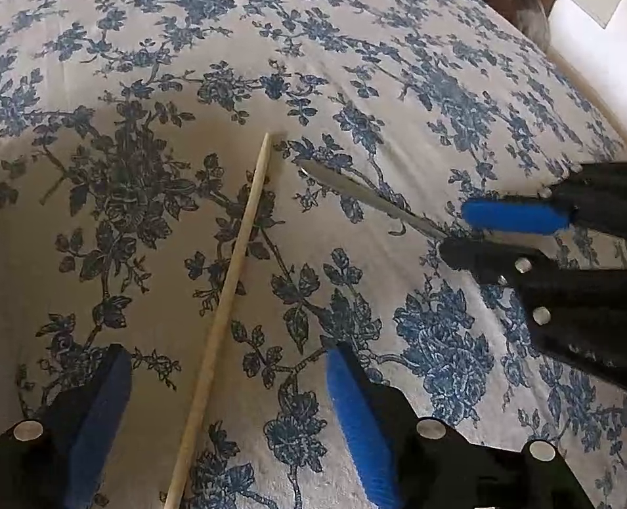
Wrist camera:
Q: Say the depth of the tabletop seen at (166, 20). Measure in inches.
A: 10.2 in
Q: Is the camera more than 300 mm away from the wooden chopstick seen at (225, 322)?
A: no
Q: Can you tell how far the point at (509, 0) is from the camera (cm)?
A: 94.5 cm
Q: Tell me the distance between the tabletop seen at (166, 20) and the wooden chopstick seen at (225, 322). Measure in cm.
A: 24.3 cm
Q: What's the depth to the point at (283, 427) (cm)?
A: 15.0 cm
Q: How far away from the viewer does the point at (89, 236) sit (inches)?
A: 6.6 in
